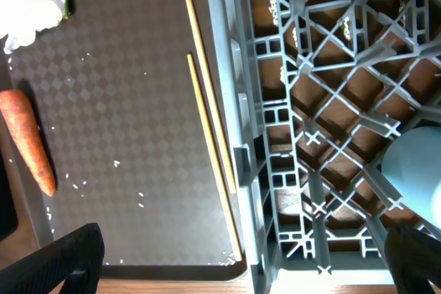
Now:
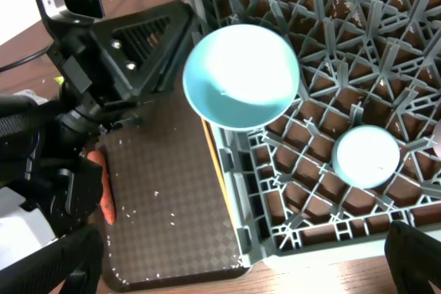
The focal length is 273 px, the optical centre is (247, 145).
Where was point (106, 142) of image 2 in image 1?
[30, 76]
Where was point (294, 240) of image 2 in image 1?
[307, 250]
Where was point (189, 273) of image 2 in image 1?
[161, 263]
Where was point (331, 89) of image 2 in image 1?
[405, 57]
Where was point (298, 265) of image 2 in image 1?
[309, 282]
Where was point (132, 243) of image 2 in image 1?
[83, 221]
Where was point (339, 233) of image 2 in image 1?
[366, 249]
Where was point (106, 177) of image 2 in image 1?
[36, 132]
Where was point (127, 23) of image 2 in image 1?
moved
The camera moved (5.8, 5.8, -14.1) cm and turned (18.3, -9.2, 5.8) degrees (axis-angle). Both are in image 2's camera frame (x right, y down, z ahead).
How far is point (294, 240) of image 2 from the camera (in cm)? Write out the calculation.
Match in image 1: (307, 250)
Lens distortion: small
With the camera's turn undone = (307, 250) rotated by (-18.3, 9.2, -5.8) degrees = (392, 368)
Disparity in y = 368 − 240 = 128 px
Pixels from centre = 368 − 145 = 223 px
Depth = (focal length × move down − pixels from centre × move ahead) ÷ disparity = (273 × 5.8 − 223 × (-14.1)) ÷ 128 = (1583.4 − (-3144.3)) ÷ 128 = 4727.7 ÷ 128 = 36.9 cm
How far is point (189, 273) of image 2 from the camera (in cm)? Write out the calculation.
Match in image 1: (161, 263)
Lens distortion: small
With the camera's turn undone = (161, 263) rotated by (-18.3, 9.2, -5.8) degrees = (213, 388)
Disparity in y = 388 − 273 = 115 px
Pixels from centre = 388 − 145 = 243 px
Depth = (focal length × move down − pixels from centre × move ahead) ÷ disparity = (273 × 5.8 − 243 × (-14.1)) ÷ 115 = (1583.4 − (-3426.3)) ÷ 115 = 5009.7 ÷ 115 = 43.6 cm
